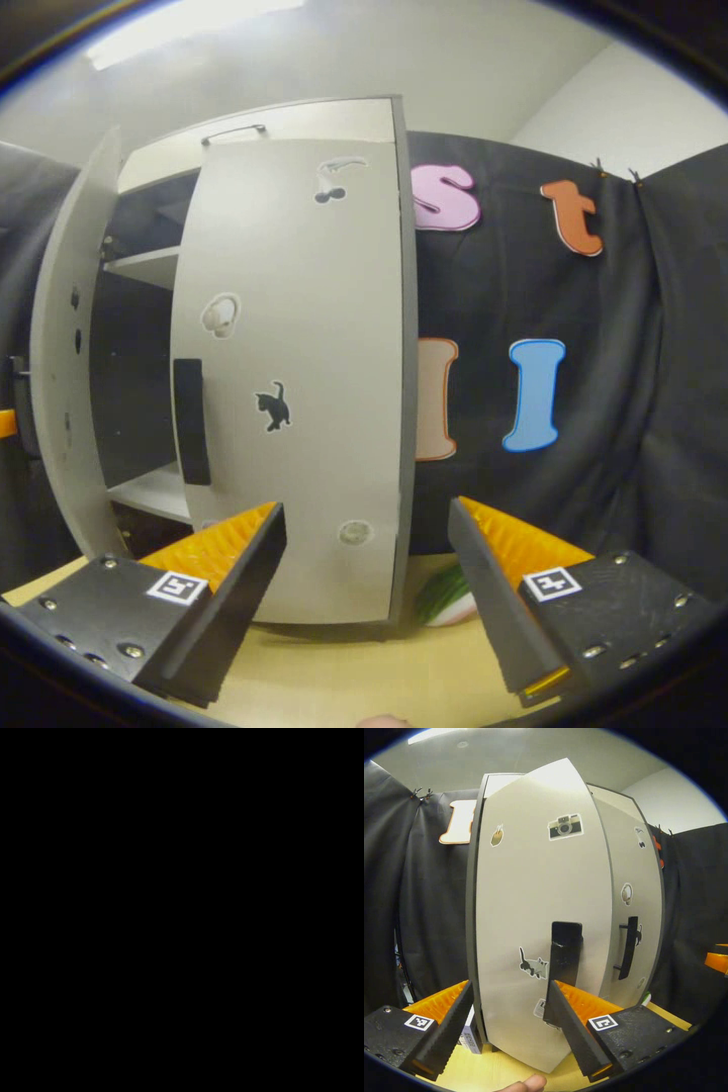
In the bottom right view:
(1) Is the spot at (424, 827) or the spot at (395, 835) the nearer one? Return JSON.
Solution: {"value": "spot at (395, 835)"}
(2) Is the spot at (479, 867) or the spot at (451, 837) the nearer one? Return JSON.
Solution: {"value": "spot at (479, 867)"}
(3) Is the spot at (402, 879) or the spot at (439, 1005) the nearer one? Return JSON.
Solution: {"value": "spot at (439, 1005)"}
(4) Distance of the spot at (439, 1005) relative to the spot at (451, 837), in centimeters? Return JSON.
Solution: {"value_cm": 70.9}
